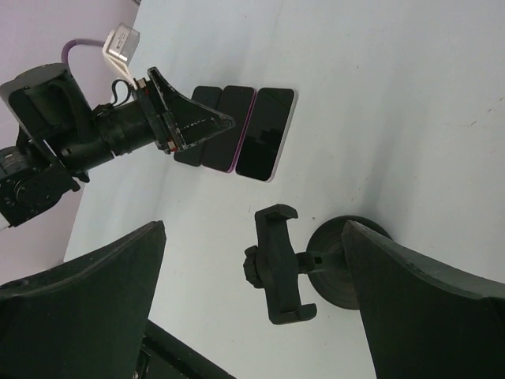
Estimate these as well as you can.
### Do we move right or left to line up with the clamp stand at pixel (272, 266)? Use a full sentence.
The side of the gripper that the clamp stand at pixel (272, 266) is on is the right.

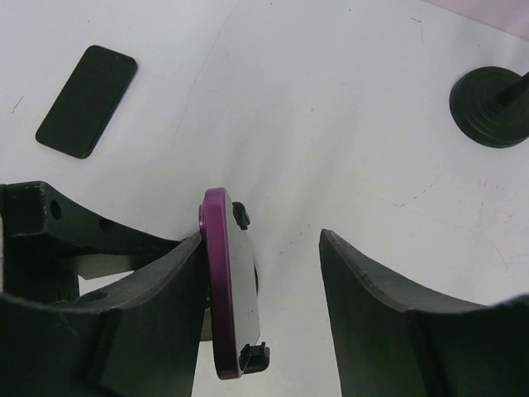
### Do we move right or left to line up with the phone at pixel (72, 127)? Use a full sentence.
The side of the gripper that the phone at pixel (72, 127) is on is the left.

